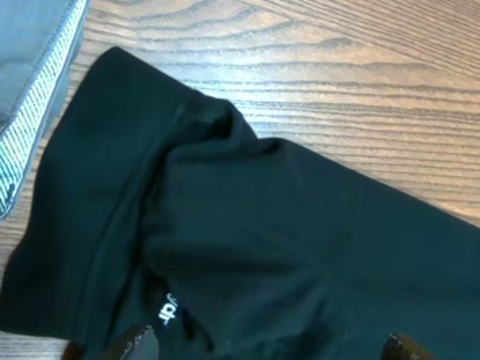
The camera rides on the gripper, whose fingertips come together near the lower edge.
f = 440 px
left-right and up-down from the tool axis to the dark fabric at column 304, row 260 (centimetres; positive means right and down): 2.5, 12.6
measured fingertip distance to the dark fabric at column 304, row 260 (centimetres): 25.0
